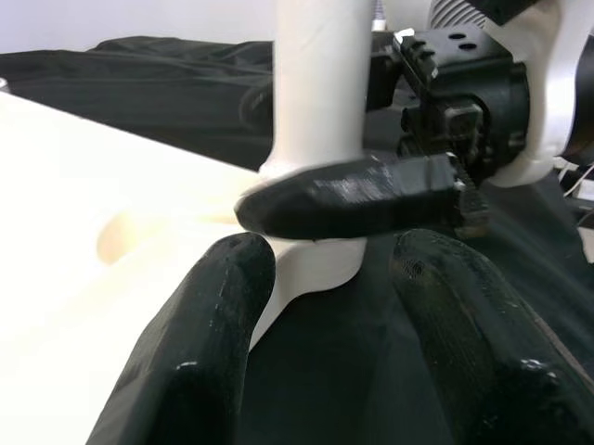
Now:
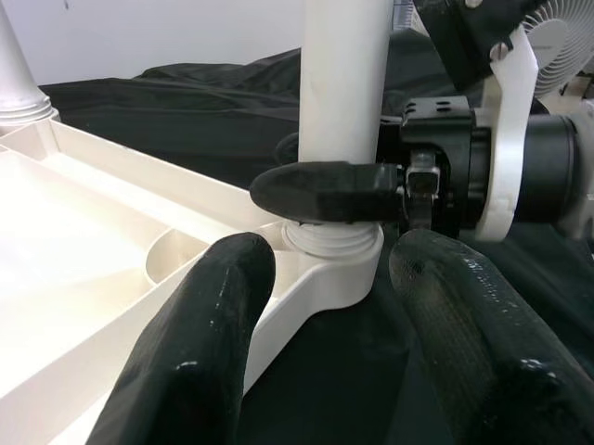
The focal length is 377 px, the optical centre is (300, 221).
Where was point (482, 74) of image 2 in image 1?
moved
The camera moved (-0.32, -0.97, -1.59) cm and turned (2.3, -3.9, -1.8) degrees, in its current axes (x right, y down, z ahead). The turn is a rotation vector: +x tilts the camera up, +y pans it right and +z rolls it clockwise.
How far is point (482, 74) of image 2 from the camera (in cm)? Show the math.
Match in image 1: it moved, so can't triangulate
Depth ≈ 12.8 cm
